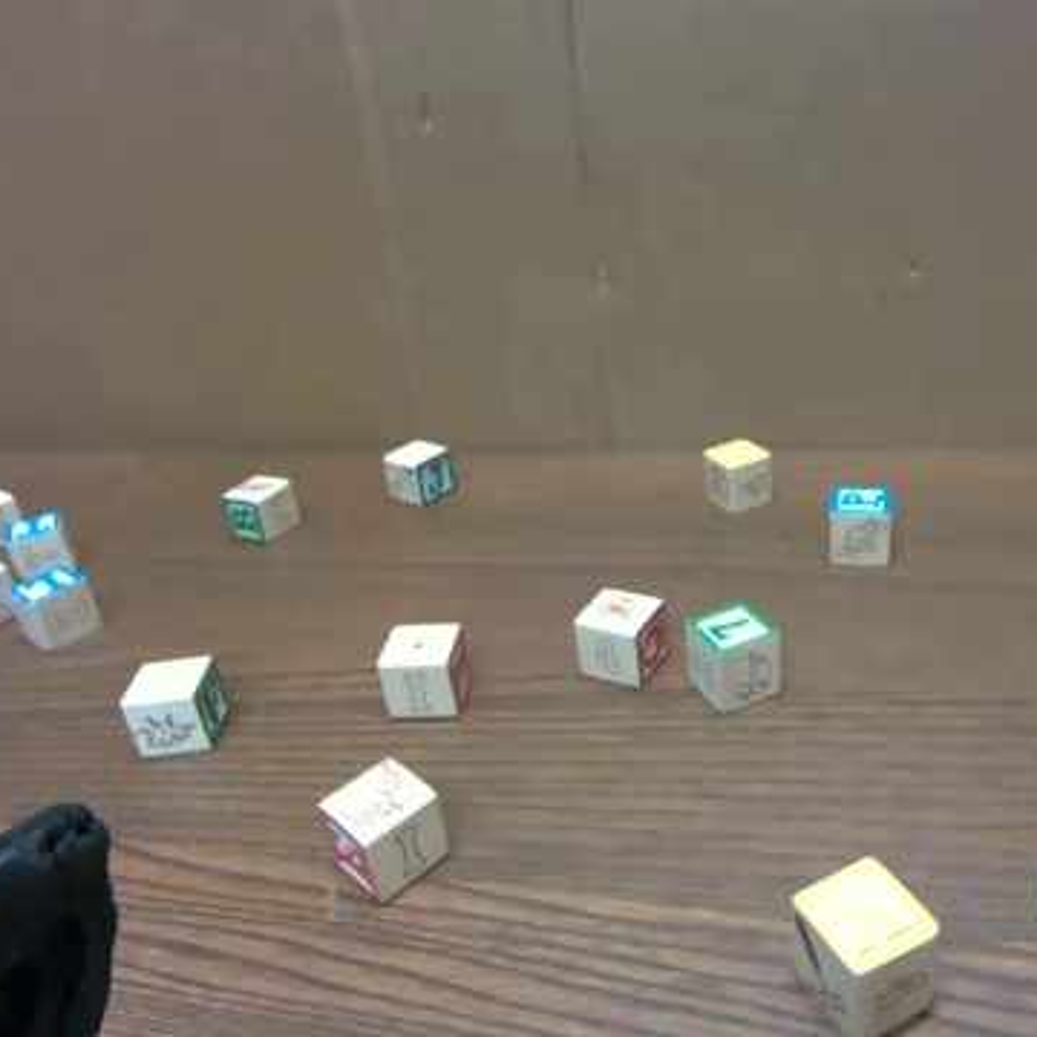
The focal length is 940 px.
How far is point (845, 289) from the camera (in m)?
0.579
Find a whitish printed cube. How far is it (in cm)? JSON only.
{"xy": [384, 819], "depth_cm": 31.9}
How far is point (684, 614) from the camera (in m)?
0.463
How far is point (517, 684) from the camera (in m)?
0.428
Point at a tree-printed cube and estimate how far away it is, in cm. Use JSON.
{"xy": [735, 649], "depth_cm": 38.6}
